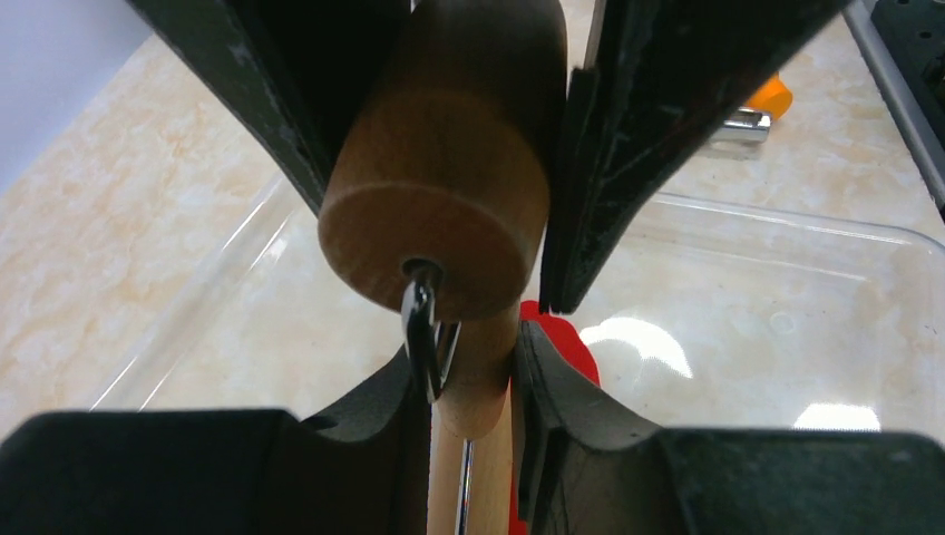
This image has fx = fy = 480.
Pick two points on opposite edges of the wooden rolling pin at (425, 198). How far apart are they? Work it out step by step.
Physical span ≈ 2.6 cm
Edges: (332, 177), (543, 226)
Span in pixels = √((543 − 332)² + (226 − 177)²) = 217 px
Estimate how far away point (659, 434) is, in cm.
4.1
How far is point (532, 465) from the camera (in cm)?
10.2
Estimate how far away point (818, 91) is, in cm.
30.3
